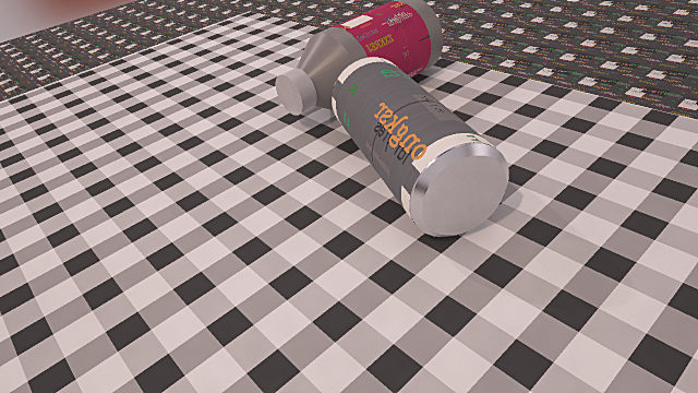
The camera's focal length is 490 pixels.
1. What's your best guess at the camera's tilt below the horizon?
37 deg
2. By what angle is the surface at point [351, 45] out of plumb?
50 deg
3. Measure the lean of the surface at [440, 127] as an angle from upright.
89 deg
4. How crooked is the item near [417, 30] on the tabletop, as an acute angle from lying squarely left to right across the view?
43 deg
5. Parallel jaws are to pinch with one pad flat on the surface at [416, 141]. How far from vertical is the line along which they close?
30 deg
